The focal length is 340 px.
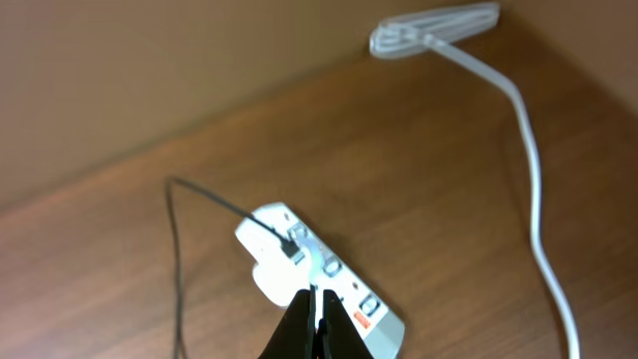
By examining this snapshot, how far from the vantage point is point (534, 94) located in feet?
1.541

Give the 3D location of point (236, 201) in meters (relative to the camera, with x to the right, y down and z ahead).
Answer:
(-0.104, 0.028, 0.423)

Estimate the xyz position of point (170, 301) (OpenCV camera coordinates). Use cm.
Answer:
(-16.6, 13.6, 37.1)

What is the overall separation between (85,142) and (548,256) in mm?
567

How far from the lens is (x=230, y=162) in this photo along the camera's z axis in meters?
0.451

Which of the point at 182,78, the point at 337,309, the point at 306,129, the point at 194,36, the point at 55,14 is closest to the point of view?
the point at 337,309

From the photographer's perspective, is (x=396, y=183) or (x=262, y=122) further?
(x=262, y=122)

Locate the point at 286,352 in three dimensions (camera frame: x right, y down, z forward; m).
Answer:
(-0.006, 0.031, 0.060)

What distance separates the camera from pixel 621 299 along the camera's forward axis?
1.127ft

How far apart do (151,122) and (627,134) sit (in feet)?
2.036

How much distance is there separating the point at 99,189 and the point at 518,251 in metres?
0.524

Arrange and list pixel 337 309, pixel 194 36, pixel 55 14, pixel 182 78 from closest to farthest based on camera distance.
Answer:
pixel 337 309 → pixel 55 14 → pixel 194 36 → pixel 182 78

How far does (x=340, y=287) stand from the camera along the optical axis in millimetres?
343

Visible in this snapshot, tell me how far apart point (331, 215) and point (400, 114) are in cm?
17.7

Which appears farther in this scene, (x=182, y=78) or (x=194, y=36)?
(x=182, y=78)

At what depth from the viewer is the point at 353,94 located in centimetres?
49.1

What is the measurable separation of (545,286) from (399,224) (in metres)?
0.163

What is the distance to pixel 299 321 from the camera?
0.235 feet

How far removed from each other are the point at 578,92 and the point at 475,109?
14.5 cm

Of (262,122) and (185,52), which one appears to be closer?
(185,52)

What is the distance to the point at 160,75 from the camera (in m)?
0.396

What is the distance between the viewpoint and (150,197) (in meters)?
0.433

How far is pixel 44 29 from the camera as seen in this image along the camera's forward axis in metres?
0.303
